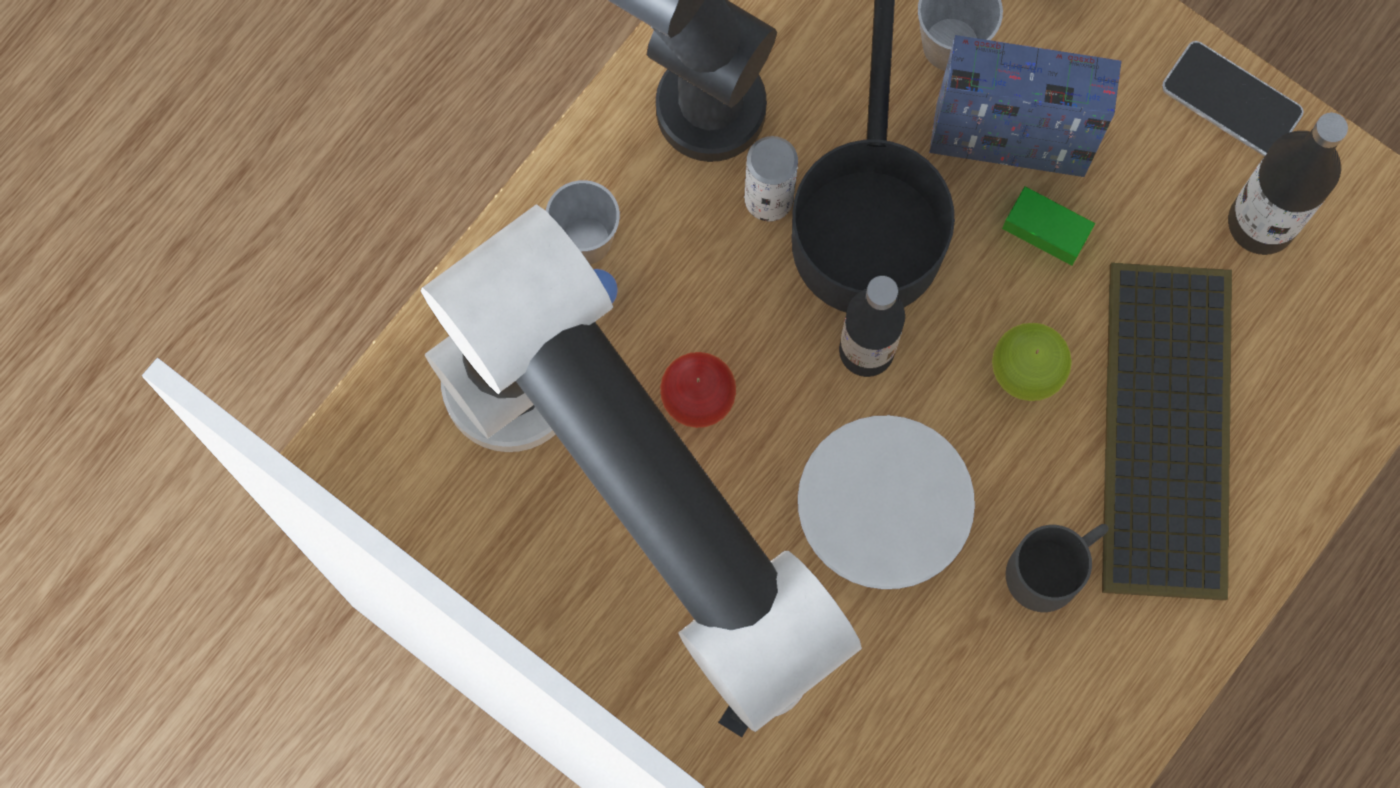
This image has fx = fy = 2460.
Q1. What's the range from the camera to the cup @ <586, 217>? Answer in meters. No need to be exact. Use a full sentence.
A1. The range from the camera to the cup @ <586, 217> is 2.7 m.

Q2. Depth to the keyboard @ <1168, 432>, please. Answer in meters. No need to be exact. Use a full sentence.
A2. In camera coordinates, the keyboard @ <1168, 432> has a depth of 2.6 m.

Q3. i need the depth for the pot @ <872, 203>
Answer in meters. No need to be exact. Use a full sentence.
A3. The distance between the lens and the pot @ <872, 203> is 2.7 m.

